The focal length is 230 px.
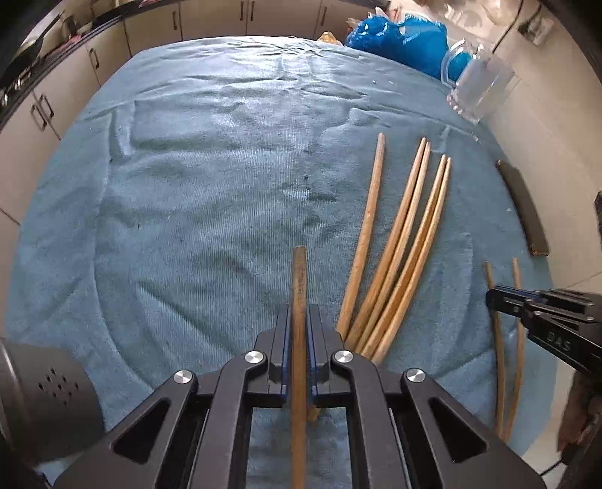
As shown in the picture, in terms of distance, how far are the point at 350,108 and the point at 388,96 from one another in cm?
8.7

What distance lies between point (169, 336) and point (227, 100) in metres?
0.21

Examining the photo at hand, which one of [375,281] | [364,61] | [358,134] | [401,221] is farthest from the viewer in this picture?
[364,61]

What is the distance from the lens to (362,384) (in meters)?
0.06

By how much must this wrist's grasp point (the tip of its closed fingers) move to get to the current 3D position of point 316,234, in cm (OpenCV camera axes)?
(1.1, -4.6, 2.0)

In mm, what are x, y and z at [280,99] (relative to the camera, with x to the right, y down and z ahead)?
(-19, -156, 199)

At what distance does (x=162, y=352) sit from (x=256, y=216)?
104mm

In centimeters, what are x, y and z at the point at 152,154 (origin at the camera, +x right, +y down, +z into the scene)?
(-12.3, -8.1, 15.3)

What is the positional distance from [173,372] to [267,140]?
181 millimetres

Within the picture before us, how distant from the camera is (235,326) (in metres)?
0.12

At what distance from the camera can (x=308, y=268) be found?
142mm

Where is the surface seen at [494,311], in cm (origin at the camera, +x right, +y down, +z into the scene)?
(18.0, 5.5, 15.2)

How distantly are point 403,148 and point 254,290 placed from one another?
19.7cm

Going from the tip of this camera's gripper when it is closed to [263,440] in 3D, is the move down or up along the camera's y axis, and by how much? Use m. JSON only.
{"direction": "down", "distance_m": 0.074}

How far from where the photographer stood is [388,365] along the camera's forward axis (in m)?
0.13

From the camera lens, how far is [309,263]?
14.3 cm

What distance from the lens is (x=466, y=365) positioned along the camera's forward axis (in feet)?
0.44

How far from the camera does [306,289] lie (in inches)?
5.34

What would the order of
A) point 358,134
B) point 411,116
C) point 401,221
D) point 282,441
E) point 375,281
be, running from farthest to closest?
point 411,116 > point 358,134 > point 401,221 > point 375,281 > point 282,441

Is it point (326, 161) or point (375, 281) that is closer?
point (375, 281)

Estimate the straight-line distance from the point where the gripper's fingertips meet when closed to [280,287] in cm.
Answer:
1.8

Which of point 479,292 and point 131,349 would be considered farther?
point 479,292

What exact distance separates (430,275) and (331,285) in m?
0.08

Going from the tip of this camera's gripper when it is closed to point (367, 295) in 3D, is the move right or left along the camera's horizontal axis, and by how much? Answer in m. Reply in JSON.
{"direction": "right", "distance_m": 0.043}

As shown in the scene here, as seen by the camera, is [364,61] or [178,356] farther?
[364,61]

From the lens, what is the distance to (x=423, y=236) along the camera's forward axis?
0.16 m

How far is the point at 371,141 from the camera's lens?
19.6cm
